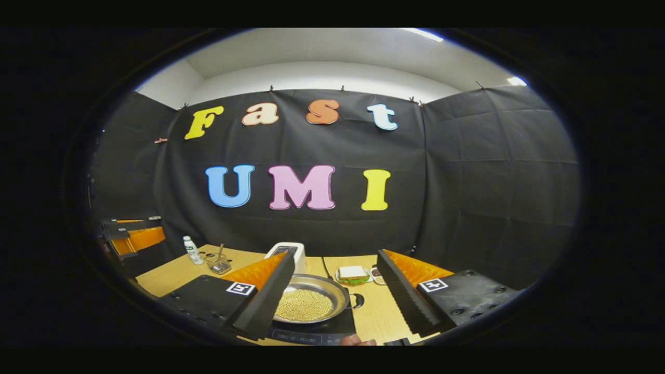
distance from the spot at x=288, y=100 to the spot at x=258, y=132?
1) 30.3 centimeters 2) 62.9 centimeters 3) 14.6 centimeters
-> 1
What's the range from the camera to the spot at x=354, y=213?
1) 86.6 centimeters 2) 140.6 centimeters
-> 1
Compute the norm of the vector from the spot at x=281, y=204 to the spot at x=247, y=161.
1) 142.4 centimeters 2) 36.5 centimeters 3) 72.1 centimeters
-> 2
So how far away from us is the spot at x=288, y=100 in this picture?
1) 53.2 centimeters 2) 76.0 centimeters
-> 2
Range to the spot at x=290, y=152?
1) 80.9 centimeters 2) 38.9 centimeters
-> 1
